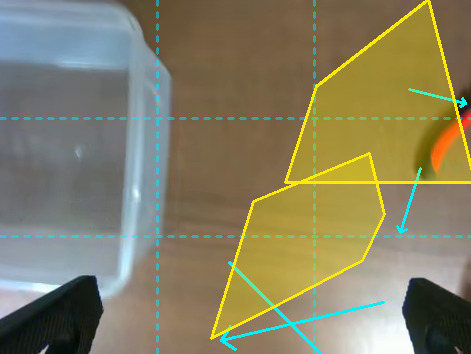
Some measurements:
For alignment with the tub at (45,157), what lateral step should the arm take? For the tub at (45,157): 19.9 centimeters left.
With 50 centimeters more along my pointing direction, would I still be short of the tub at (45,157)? No
